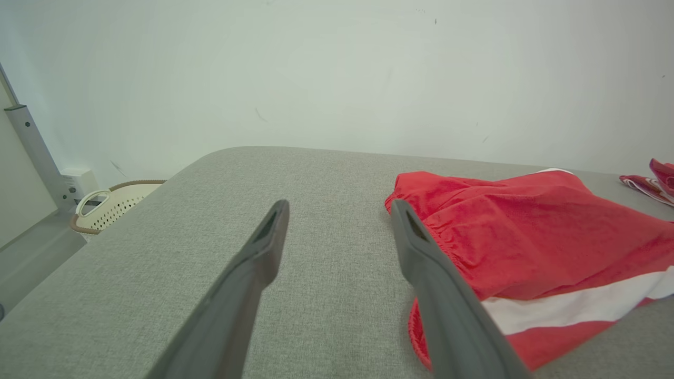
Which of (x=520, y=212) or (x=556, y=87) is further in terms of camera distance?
(x=556, y=87)

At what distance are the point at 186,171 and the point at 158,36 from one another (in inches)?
15.75

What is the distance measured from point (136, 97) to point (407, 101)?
0.681 metres

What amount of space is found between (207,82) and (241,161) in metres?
0.323

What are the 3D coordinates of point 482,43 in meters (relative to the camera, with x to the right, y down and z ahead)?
(0.314, -0.335, 0.528)

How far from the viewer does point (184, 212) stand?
297 mm

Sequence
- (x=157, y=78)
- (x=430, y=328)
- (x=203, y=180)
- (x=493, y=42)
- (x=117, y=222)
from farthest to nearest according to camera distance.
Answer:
(x=157, y=78) > (x=493, y=42) > (x=203, y=180) > (x=117, y=222) > (x=430, y=328)

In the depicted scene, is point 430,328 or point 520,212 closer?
point 430,328

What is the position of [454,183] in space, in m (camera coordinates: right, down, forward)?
(0.123, -0.017, 0.262)

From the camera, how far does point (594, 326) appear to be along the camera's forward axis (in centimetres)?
17.3

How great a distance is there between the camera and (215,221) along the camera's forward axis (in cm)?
28.0

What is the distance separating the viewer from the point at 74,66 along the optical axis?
59.9cm

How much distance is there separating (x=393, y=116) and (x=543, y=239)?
476 mm

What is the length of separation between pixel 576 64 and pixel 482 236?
62.7 centimetres

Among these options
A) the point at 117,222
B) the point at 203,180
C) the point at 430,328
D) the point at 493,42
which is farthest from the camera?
the point at 493,42

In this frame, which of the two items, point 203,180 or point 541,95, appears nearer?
point 203,180

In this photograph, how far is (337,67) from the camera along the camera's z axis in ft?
1.872

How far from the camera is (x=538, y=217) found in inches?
7.96

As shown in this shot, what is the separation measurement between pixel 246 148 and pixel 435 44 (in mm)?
455

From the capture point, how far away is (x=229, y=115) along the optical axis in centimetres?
63.7

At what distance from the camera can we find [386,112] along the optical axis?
0.610 m

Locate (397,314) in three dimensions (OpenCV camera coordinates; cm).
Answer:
(4.8, 9.0, 19.6)

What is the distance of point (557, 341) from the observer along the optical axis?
0.170 metres
